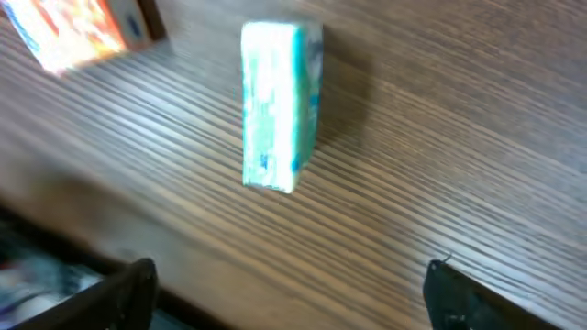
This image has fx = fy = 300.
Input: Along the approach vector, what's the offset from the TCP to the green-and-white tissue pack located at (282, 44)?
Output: 5.0 centimeters
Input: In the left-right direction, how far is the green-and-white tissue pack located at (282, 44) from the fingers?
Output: 0.3 centimeters to the left
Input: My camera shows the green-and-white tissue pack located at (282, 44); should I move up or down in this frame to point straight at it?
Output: up
